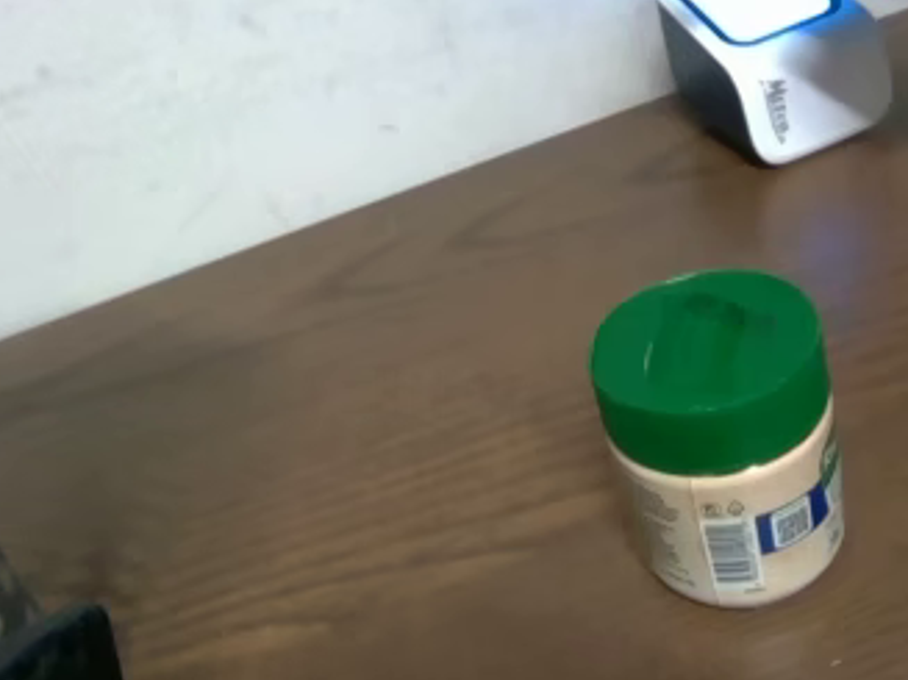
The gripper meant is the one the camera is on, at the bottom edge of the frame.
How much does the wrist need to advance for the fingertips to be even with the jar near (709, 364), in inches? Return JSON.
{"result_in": 5.8}
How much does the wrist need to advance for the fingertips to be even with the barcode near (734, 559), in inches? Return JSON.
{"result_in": 5.4}
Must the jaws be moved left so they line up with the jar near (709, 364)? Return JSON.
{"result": false}
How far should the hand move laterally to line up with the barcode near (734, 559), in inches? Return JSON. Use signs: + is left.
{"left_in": -2.3}
